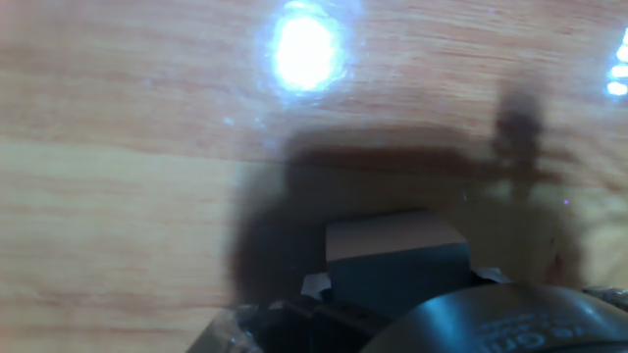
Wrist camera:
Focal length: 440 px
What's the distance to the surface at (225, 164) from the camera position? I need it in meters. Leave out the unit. 0.240
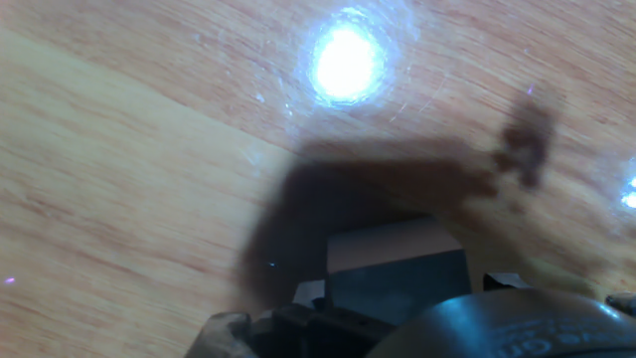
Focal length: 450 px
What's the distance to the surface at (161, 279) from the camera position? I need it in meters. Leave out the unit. 0.259
